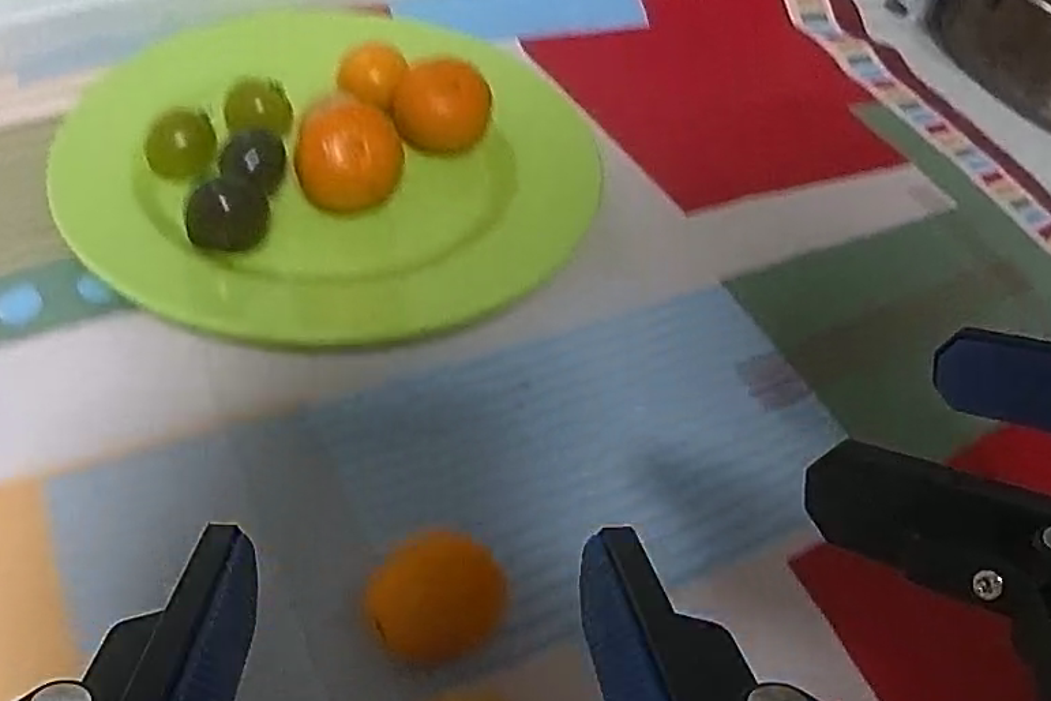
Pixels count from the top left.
1. For the orange fruit located at (431,599), is its width over 1 cm? (Y/N)
Y
2. How much distance separates the camera from the orange fruit located at (431,599)?
About 18.8 cm from the camera.
3. How far from the camera would you say the green plate is?
Roughly 30.6 cm.
